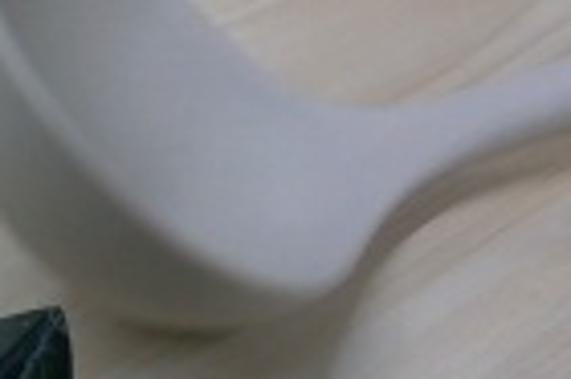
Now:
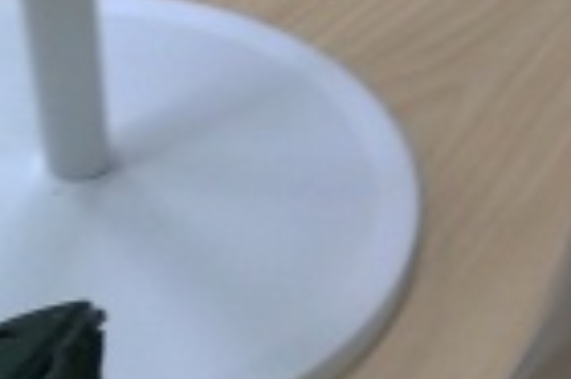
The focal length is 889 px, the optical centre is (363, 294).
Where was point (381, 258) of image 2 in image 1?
out of view
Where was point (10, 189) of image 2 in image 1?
out of view
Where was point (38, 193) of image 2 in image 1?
out of view
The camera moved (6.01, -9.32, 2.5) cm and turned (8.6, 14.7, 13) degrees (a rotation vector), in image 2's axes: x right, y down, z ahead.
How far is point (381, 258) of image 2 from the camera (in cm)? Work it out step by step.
In image 1: out of view, so can't triangulate
Estimated depth ≈ 25.9 cm
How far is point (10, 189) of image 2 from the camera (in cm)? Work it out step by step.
In image 1: out of view, so can't triangulate
Estimated depth ≈ 25.6 cm
